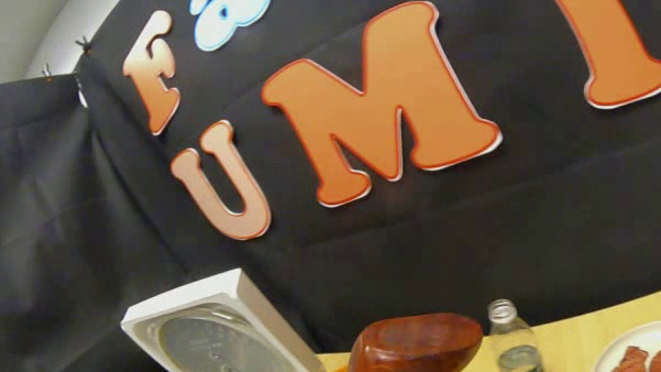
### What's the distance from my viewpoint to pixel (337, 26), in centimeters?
about 56 cm

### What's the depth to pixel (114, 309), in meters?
about 0.82 m

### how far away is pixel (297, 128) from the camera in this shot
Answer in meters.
about 0.66 m

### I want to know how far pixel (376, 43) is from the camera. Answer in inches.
about 21 in

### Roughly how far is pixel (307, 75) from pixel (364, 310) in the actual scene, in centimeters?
about 57 cm

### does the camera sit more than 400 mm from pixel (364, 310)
yes

